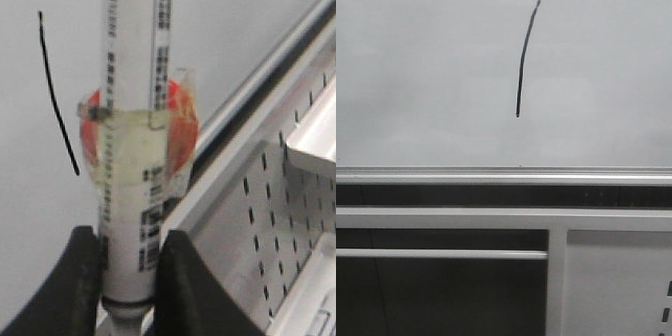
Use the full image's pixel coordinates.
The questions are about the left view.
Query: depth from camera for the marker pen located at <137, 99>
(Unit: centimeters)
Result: 9.8 centimeters
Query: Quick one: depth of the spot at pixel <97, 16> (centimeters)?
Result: 30.2 centimeters
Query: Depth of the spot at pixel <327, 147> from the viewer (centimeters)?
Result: 59.3 centimeters
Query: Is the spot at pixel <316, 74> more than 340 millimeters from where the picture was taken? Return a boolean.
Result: True
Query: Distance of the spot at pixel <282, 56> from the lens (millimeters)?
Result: 506 millimeters
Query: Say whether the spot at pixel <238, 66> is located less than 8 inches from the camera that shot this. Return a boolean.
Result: False
